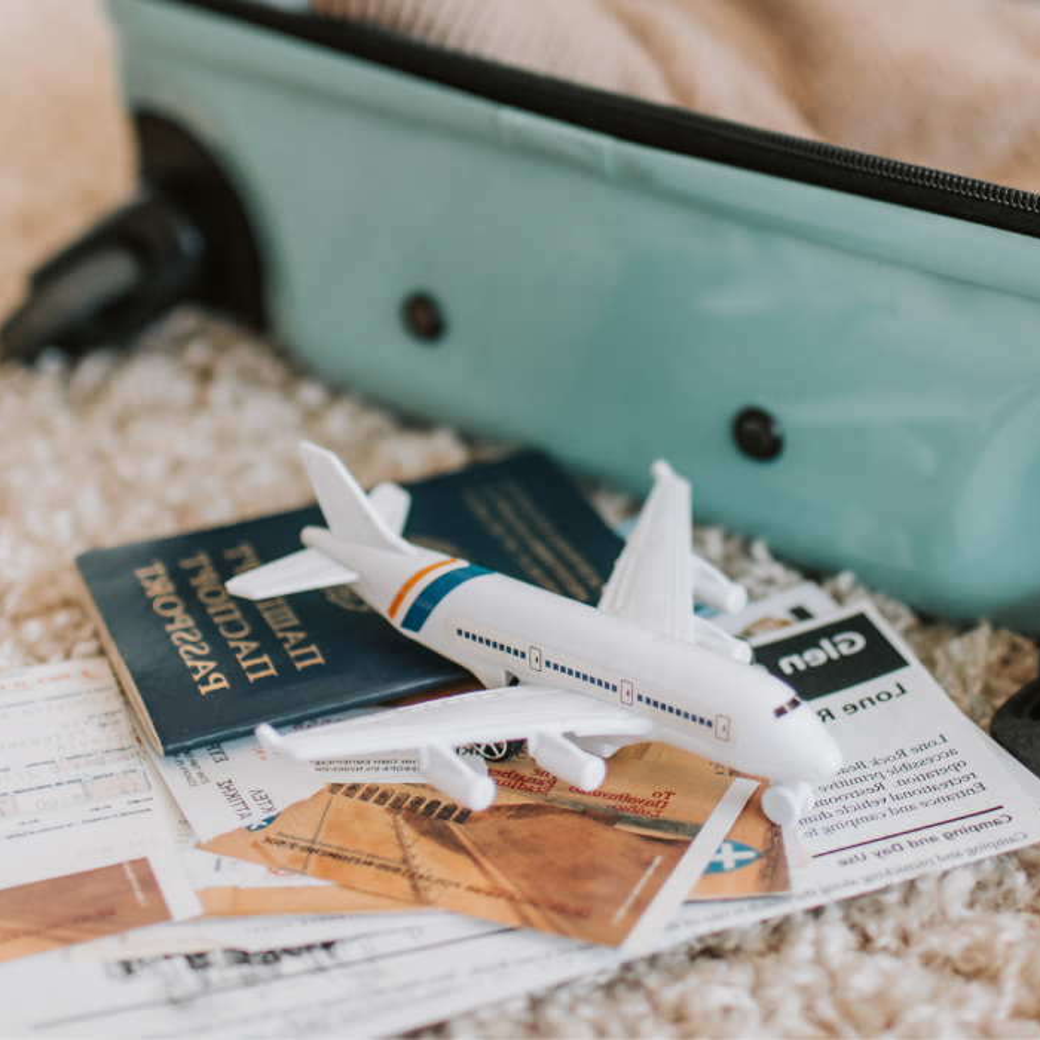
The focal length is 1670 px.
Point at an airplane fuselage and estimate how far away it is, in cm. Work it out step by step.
Location: (596, 661)
Opposite edges: (333, 546), (837, 755)
Span in the image = √((837 - 333)² + (755 - 546)²) = 546 px
True span ≈ 11.9 cm
Distance = focal length × true span / span in the image = 1670 × 11.9 / 546 = 36.4 cm
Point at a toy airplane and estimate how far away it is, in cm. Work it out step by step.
Location: (553, 652)
Opposite edges: (236, 577), (838, 751)
Span in the image = √((838 - 236)² + (751 - 577)²) = 627 px
True span ≈ 13.8 cm
Distance = focal length × true span / span in the image = 1670 × 13.8 / 627 = 36.8 cm
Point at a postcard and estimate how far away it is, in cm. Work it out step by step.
Location: (517, 844)
Opposite edges: (205, 844), (722, 835)
Span in the image = √((722 - 205)² + (844 - 835)²) = 517 px
True span ≈ 11.2 cm
Distance = focal length × true span / span in the image = 1670 × 11.2 / 517 = 36.2 cm
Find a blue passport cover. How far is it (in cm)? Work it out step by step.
Location: (320, 630)
Opposite edges: (115, 666), (600, 520)
Span in the image = √((600 - 115)² + (666 - 520)²) = 506 px
True span ≈ 12.8 cm
Distance = focal length × true span / span in the image = 1670 × 12.8 / 506 = 42.2 cm
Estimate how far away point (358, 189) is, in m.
0.51
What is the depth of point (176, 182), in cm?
55.9
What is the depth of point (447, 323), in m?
0.51
